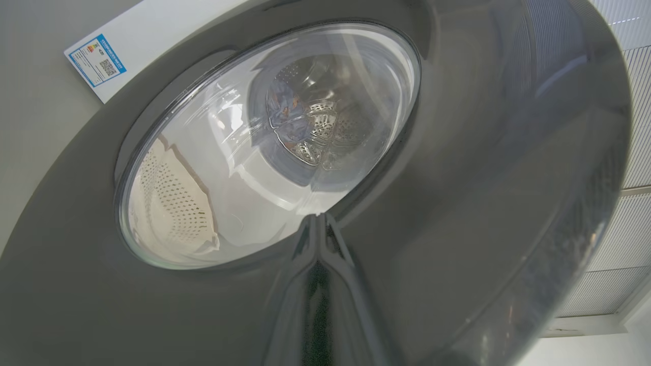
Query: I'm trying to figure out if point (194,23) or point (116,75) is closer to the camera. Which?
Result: point (194,23)
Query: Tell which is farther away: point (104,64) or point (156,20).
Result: point (104,64)
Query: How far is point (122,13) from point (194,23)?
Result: 128 millimetres
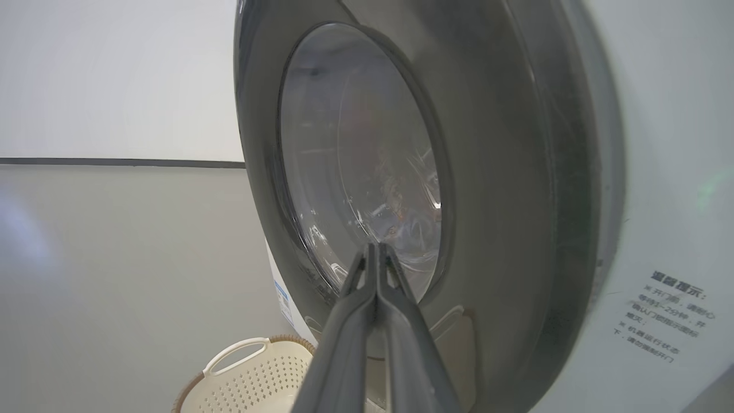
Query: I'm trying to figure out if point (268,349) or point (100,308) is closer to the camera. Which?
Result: point (268,349)
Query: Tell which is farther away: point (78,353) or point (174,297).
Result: point (174,297)
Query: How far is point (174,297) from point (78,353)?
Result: 209 millimetres
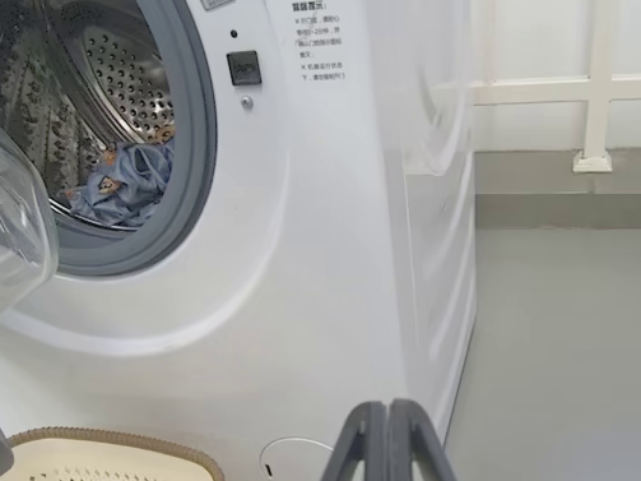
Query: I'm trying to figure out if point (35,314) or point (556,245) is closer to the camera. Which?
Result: point (35,314)
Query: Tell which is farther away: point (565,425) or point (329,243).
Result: point (565,425)
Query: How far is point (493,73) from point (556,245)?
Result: 343 millimetres
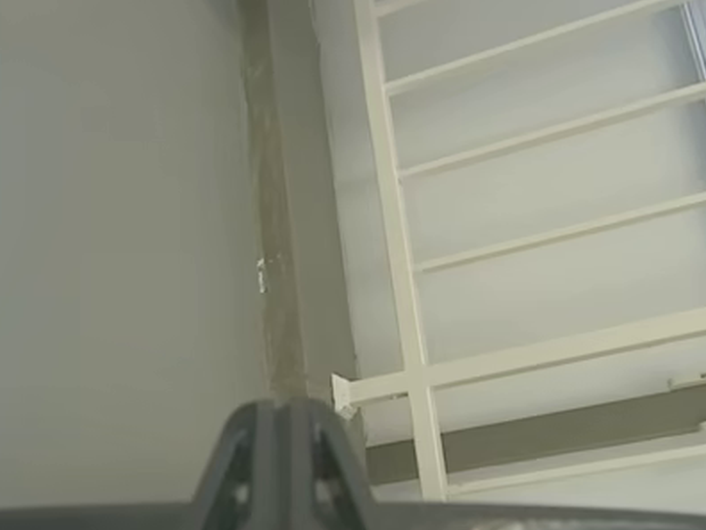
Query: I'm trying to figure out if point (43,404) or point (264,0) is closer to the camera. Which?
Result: point (43,404)
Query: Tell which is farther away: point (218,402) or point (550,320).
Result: point (550,320)
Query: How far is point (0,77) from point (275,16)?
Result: 663 millimetres
